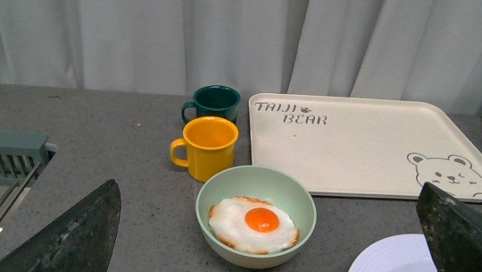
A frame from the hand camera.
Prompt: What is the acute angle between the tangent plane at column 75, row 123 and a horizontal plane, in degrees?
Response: around 0 deg

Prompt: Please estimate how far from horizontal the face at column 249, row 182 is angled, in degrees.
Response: around 65 deg

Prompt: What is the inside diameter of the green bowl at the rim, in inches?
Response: around 5.1 in

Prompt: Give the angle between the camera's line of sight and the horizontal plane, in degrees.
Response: around 34 deg

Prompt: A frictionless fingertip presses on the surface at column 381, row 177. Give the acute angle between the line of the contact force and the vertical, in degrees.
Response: around 1 deg

